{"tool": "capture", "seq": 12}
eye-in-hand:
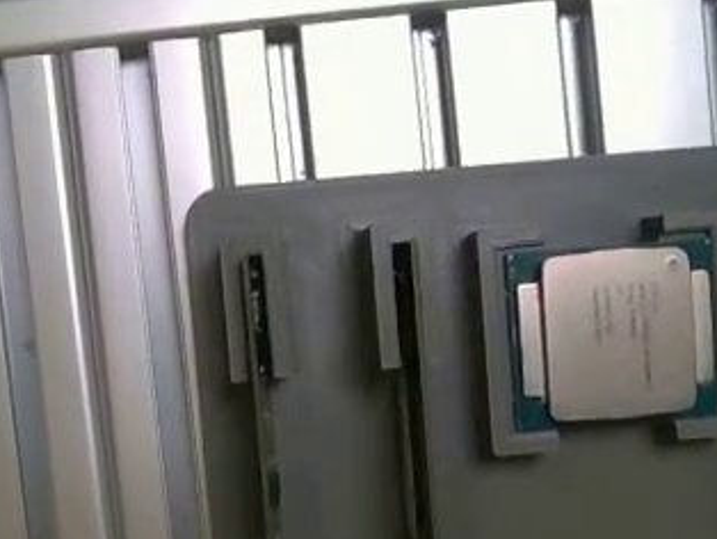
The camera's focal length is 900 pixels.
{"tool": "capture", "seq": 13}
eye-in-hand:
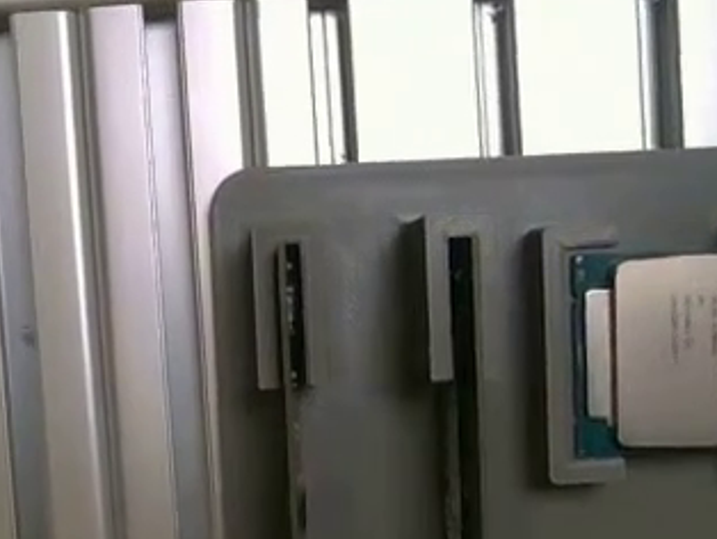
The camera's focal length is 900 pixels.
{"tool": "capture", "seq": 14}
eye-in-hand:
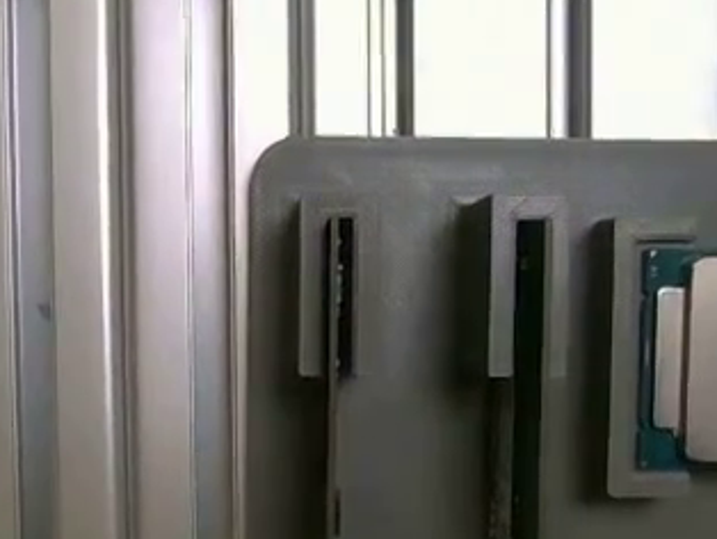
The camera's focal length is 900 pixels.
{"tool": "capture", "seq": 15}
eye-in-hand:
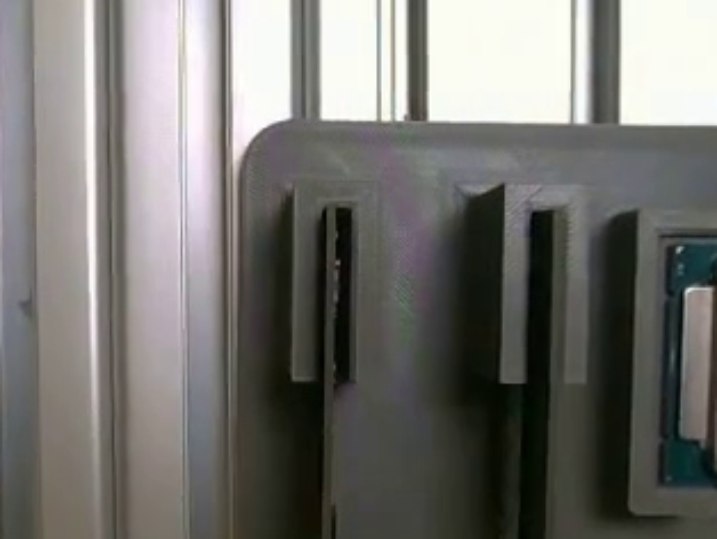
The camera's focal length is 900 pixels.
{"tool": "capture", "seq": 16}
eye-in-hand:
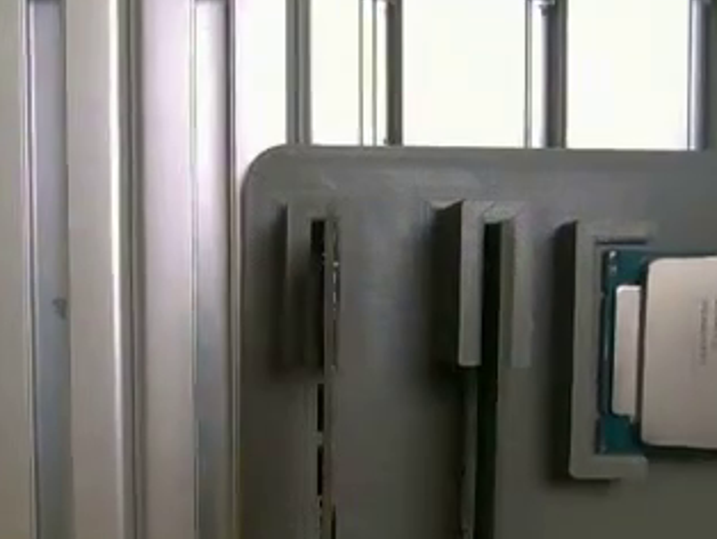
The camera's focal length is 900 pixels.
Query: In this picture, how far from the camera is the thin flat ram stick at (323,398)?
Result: 0.211 m.
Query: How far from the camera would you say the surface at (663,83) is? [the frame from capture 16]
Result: 0.230 m.
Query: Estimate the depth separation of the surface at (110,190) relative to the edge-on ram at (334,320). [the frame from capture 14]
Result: 0.030 m.
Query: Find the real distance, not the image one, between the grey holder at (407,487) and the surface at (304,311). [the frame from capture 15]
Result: 0.043 m.
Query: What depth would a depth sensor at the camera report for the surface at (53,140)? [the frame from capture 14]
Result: 0.195 m.
